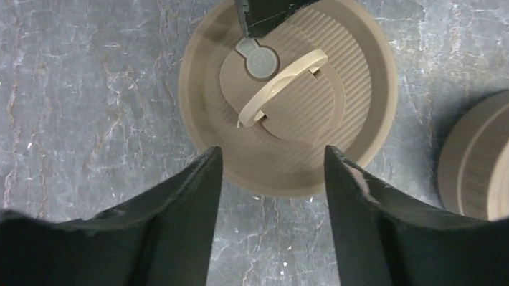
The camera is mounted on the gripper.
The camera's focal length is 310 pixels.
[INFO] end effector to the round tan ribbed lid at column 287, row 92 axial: 1.2 inches.
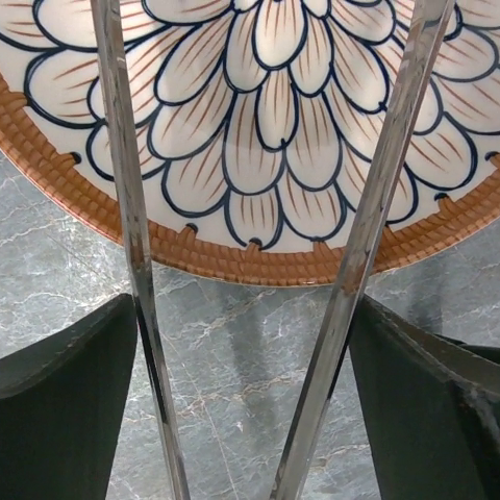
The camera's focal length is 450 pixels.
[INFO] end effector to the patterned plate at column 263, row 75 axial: 2.3 inches.
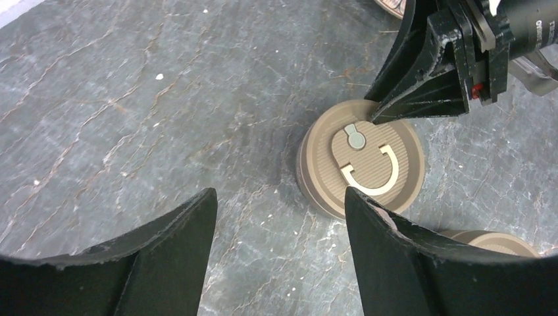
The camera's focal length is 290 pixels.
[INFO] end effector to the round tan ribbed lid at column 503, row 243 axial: 1.0 inches.
